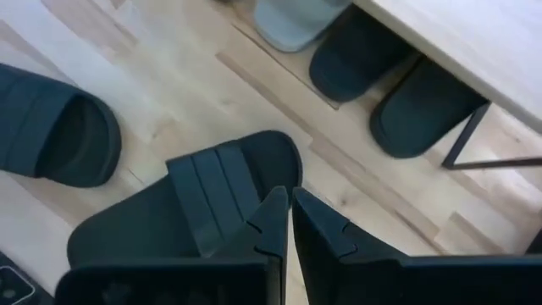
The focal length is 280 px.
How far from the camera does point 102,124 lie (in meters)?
0.298

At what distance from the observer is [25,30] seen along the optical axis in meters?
0.323

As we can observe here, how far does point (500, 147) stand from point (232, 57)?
1.132 feet

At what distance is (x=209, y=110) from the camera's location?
1.064ft

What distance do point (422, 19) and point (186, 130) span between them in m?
0.251

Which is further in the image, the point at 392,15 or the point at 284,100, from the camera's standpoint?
the point at 284,100

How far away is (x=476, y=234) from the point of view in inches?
12.73

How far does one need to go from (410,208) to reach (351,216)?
72 mm

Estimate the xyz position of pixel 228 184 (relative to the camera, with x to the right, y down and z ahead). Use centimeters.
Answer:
(-4.1, 3.0, 26.6)

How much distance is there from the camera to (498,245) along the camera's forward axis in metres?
0.323

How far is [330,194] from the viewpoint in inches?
12.63

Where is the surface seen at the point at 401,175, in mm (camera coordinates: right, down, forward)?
(155, 27, 325)

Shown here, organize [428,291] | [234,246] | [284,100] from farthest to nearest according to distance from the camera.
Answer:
[284,100] → [234,246] → [428,291]

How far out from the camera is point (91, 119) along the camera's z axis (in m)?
0.297

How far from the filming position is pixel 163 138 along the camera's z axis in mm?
319

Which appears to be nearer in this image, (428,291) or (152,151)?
(428,291)

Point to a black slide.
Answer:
(183, 211)

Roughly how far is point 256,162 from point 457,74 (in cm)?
19.9
